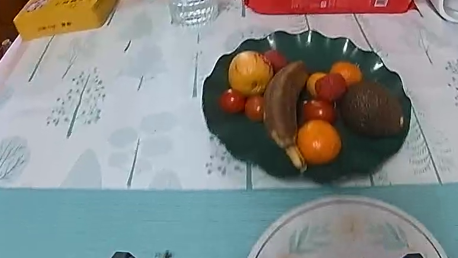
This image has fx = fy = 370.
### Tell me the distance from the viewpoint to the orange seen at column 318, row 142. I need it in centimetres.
35.6

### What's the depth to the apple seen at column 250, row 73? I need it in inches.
15.6

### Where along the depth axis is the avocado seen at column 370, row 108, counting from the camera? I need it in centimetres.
35.7

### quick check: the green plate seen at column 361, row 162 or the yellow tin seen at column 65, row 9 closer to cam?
green plate

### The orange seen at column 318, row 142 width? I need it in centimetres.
4.4

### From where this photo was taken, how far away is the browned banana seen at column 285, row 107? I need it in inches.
14.4

